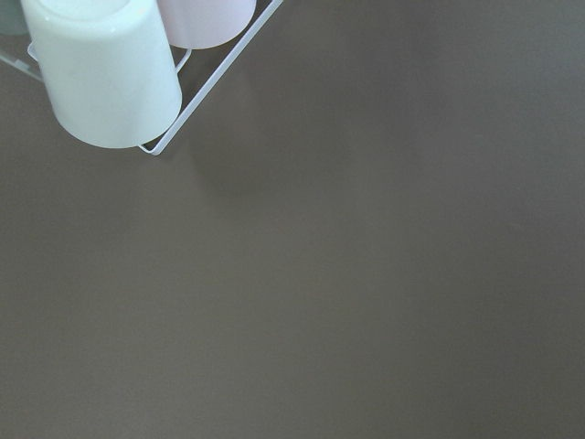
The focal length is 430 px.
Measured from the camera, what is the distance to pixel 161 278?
1.133 ft

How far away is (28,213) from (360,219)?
270mm

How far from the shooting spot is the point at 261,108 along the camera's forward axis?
0.343m

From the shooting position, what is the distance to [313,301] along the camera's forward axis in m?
0.345

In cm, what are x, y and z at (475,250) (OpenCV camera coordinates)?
(14.8, 2.3, 34.4)

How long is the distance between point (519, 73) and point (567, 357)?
23.3cm

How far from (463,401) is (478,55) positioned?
0.280 meters

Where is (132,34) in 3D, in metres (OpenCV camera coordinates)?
(-0.084, -0.098, 0.223)

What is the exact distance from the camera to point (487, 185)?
0.343 metres

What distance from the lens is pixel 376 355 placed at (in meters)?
0.345

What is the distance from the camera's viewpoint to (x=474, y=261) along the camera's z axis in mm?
344

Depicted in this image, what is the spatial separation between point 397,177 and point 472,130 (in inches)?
2.80

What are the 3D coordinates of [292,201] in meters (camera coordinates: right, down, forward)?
(0.000, -0.016, 0.344)

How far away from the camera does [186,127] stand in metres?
0.343

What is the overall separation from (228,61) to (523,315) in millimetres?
315

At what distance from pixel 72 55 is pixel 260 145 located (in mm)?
153

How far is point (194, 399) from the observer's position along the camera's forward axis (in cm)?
34.7

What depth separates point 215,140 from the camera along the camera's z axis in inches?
13.52
